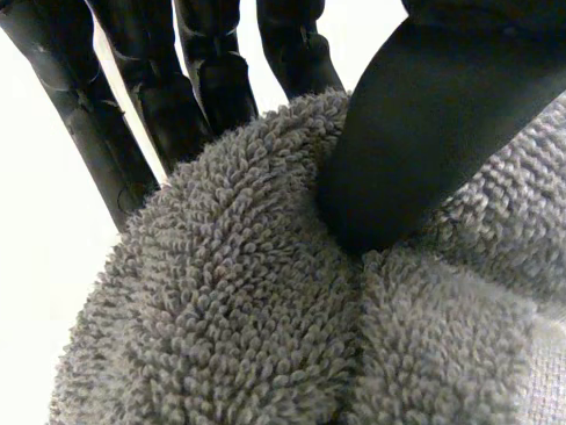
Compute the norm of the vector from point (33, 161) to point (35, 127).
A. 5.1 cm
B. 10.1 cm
A
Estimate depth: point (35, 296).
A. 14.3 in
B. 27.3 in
B
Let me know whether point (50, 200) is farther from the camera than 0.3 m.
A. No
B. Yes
B
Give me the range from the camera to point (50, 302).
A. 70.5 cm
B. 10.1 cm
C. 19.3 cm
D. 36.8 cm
A
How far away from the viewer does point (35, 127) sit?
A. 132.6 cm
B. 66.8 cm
B
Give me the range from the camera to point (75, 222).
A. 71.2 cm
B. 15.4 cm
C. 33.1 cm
A
